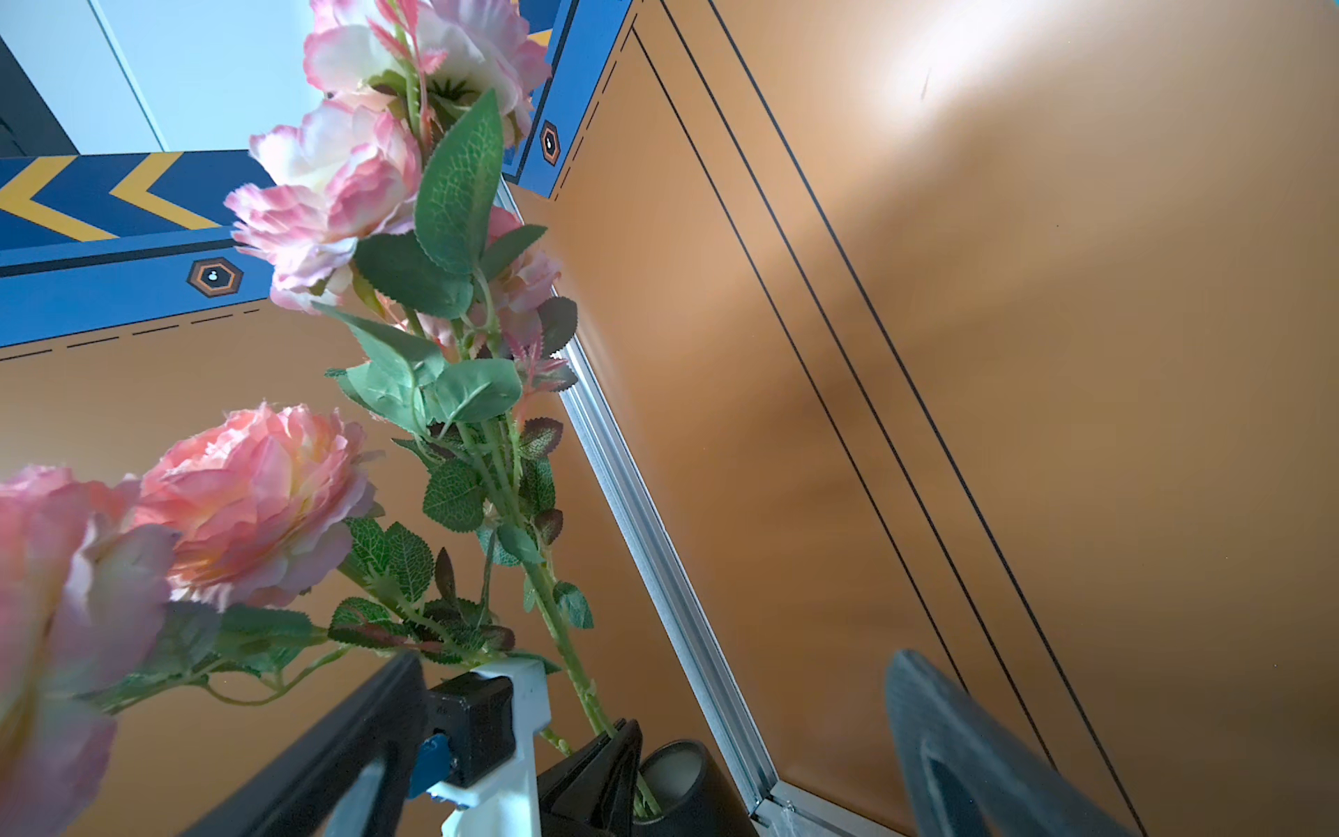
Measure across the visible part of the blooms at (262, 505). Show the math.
Physical size ≈ 6.2 cm
Opposite edges: (219, 426), (308, 589)
Apparent size = √((308 − 219)² + (589 − 426)²) = 186 px
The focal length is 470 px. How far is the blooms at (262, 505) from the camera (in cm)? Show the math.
Depth = focal length × physical size / apparent size = 470 × 6.2 / 186 = 15.7 cm
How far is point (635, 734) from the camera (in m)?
0.281
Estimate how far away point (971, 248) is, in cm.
27.7
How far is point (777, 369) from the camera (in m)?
0.414
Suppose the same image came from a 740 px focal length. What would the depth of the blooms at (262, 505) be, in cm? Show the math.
Depth = focal length × physical size / apparent size = 740 × 6.2 / 186 = 24.7 cm
